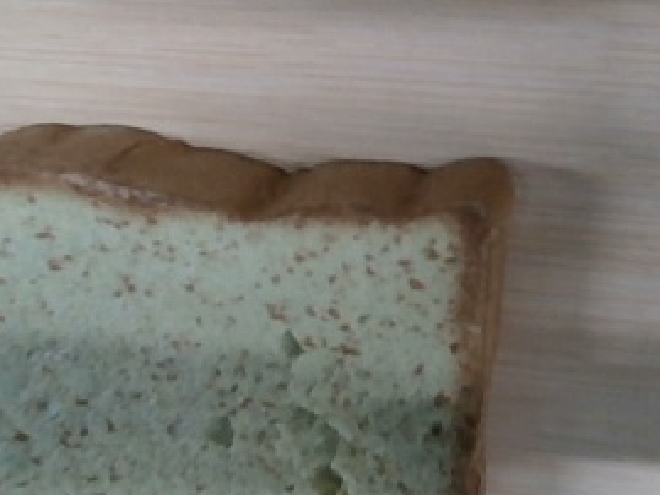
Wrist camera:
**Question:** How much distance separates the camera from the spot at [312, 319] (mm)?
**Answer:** About 173 millimetres from the camera.

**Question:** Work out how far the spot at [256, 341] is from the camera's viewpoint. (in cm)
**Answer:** Maybe 17.9 centimetres.

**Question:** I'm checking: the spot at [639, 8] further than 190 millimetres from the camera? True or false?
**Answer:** false

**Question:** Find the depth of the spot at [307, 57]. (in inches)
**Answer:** Estimated at 6.6 inches.

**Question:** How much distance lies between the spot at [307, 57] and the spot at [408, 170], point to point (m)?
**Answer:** Looks like 0.027 metres.

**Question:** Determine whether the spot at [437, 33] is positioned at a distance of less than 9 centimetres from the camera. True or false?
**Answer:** false

